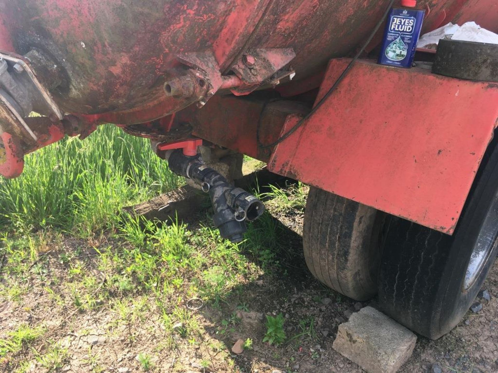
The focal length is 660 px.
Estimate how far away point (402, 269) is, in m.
2.492
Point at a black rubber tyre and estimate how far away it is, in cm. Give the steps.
Pixel: (342, 243)
Endpoints: (319, 189), (363, 299)
Size in pixels = sqrt((363 - 319)^2 + (299 - 189)^2) = 118 px
Actual size ≈ 47.4 cm
Distance from the camera = focal length * actual size / size in pixels = 660 * 47.4 / 118 = 265.1 cm
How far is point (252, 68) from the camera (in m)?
2.074
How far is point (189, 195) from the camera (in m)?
3.469
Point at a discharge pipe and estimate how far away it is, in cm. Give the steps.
Pixel: (219, 195)
Endpoints: (174, 150), (246, 229)
Size in pixels = sqrt((246 - 174)^2 + (229 - 150)^2) = 107 px
Actual size ≈ 41.6 cm
Distance from the camera = focal length * actual size / size in pixels = 660 * 41.6 / 107 = 256.6 cm
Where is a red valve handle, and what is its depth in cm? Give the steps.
Pixel: (182, 145)
Endpoints: (157, 146), (201, 144)
Size in pixels = sqrt((201 - 157)^2 + (146 - 144)^2) = 44 px
Actual size ≈ 18.6 cm
Distance from the camera = focal length * actual size / size in pixels = 660 * 18.6 / 44 = 279.0 cm
